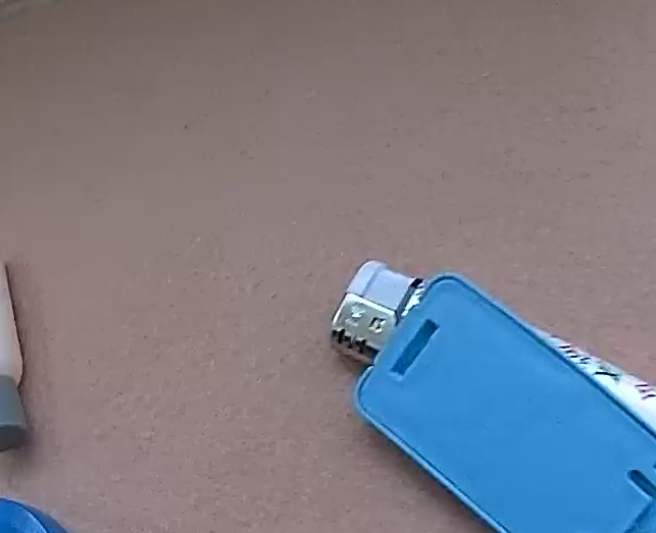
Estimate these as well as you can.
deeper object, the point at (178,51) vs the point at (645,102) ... the point at (178,51)
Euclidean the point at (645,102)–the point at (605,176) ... 3.5 centimeters
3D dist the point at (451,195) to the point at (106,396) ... 10.4 centimeters
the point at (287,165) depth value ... 18.1 centimeters
